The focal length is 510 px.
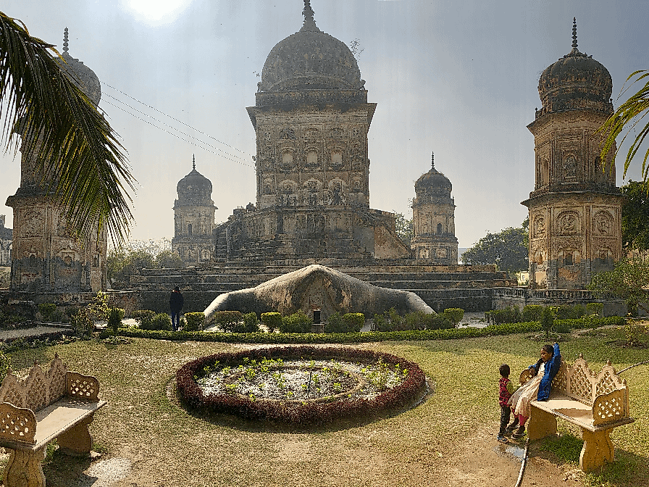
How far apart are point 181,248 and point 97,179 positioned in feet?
164

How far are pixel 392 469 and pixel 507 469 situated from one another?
114 centimetres

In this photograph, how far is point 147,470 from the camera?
519 cm

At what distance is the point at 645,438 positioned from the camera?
5.57 m

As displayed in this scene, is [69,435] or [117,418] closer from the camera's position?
[69,435]

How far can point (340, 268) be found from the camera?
22.6 metres

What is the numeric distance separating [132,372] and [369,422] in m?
4.87

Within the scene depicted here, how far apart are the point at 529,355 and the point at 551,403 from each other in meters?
5.15

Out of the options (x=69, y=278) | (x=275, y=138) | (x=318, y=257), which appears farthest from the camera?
(x=275, y=138)

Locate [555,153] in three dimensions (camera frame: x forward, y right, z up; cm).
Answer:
(2157, 991, 383)

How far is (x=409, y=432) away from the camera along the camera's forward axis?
6.14m

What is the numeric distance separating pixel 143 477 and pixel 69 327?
446 inches

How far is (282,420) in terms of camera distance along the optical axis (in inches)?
254

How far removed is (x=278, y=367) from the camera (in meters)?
9.71

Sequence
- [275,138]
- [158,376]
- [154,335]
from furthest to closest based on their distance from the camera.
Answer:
[275,138], [154,335], [158,376]

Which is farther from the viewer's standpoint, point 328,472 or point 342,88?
point 342,88

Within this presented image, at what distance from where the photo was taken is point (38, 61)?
14.7 feet

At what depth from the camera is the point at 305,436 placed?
241 inches

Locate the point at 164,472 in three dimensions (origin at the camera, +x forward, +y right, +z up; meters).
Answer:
(5.15, -1.62, -2.32)

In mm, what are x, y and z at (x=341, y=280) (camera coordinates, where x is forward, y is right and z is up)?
(15807, 534, -1140)

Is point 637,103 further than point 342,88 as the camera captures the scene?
No

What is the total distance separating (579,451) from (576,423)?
57 centimetres

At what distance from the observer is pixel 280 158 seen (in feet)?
110
